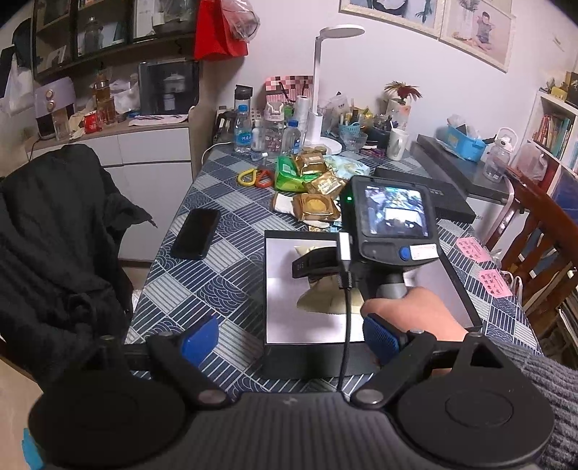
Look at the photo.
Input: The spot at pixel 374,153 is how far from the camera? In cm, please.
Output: about 103.9 centimeters
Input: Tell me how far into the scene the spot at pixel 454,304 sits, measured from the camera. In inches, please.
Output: about 15.2 inches
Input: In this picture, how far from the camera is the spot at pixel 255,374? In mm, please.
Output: about 366 millimeters
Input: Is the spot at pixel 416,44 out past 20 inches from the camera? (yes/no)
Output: yes
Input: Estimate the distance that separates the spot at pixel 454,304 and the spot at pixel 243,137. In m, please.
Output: about 0.822 meters
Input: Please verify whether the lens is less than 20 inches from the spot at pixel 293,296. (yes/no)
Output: yes
